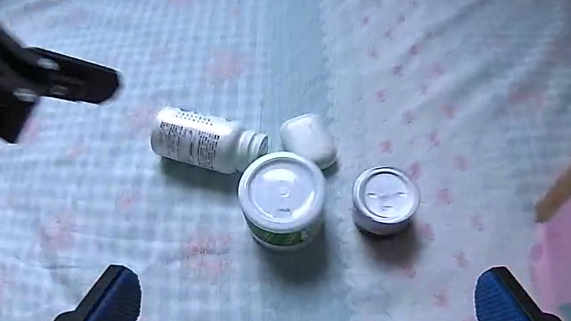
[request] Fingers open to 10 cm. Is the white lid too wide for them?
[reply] no
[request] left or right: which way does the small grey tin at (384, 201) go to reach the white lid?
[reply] left
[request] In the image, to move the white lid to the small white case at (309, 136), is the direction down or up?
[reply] up
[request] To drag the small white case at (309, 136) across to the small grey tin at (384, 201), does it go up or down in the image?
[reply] down
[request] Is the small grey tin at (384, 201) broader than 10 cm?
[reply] no
